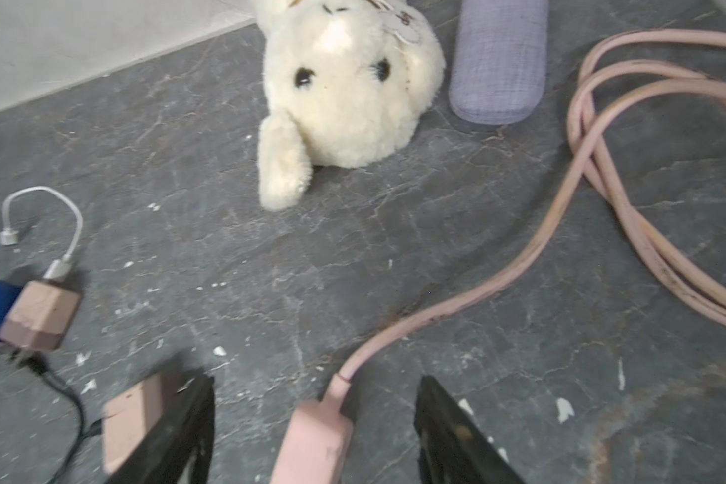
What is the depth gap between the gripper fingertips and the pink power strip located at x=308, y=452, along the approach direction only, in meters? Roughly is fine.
About 0.03 m.

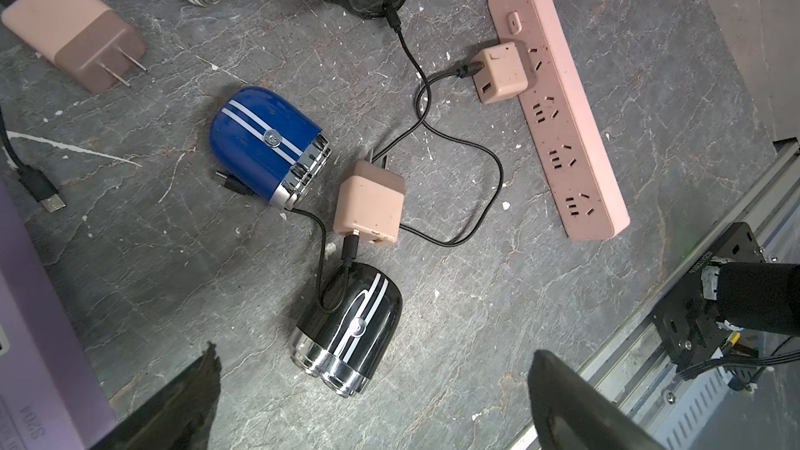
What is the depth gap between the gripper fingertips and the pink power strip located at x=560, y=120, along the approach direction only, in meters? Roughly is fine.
About 0.21 m.

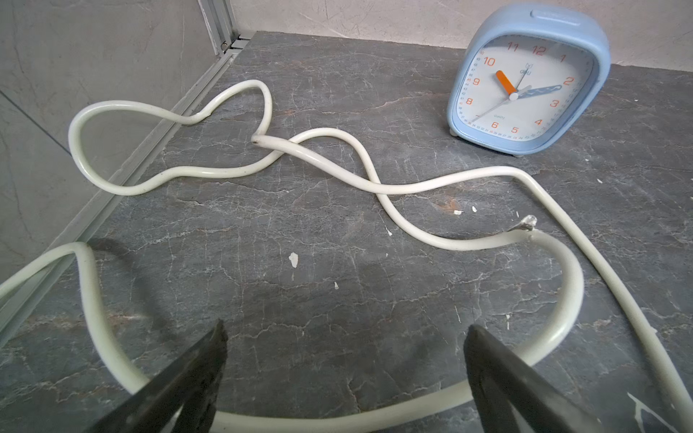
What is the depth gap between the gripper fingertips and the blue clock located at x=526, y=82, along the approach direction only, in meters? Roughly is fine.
About 0.15 m.

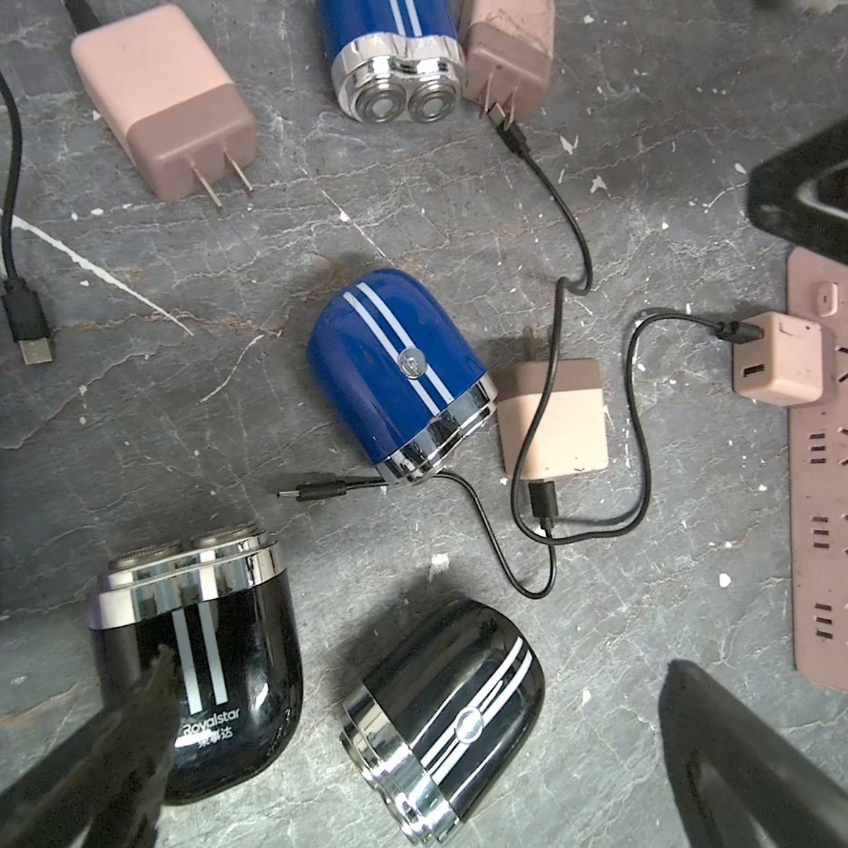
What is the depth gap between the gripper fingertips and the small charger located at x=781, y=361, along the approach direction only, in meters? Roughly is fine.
About 0.17 m.

